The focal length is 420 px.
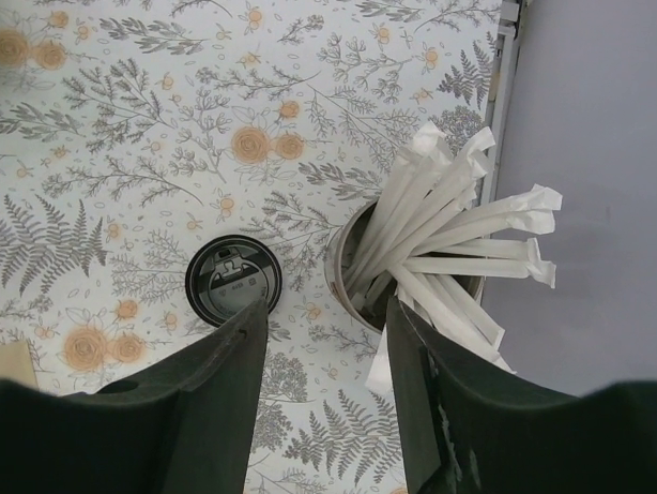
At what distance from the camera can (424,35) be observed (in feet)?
1.51

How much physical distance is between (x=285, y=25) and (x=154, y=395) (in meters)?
0.47

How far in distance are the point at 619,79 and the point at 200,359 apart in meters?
0.38

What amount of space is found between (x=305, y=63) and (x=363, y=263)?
239 mm

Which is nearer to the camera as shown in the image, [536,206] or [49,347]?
[536,206]

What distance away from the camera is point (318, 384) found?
434 millimetres

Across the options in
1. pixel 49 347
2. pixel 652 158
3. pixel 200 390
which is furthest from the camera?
pixel 49 347

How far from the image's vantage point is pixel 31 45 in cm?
43.1

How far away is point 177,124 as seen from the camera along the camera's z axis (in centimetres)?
43.7

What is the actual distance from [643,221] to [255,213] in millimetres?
329

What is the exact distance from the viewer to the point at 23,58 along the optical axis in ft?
1.41

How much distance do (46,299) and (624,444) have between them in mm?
493

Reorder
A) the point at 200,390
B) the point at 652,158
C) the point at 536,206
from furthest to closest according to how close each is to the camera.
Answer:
1. the point at 652,158
2. the point at 536,206
3. the point at 200,390

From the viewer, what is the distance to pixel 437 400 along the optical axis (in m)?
0.08

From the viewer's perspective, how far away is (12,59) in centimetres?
42.9

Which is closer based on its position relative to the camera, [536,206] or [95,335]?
[536,206]

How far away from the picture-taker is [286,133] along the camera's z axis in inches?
17.52

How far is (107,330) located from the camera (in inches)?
16.56

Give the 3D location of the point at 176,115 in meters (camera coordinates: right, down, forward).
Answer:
(-0.158, -0.137, 0.438)

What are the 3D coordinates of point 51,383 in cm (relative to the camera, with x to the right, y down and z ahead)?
(-27.6, 13.6, 41.4)

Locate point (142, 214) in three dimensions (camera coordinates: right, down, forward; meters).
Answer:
(-0.190, -0.033, 0.430)

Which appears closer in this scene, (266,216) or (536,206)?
(536,206)

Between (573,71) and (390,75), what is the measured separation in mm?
176
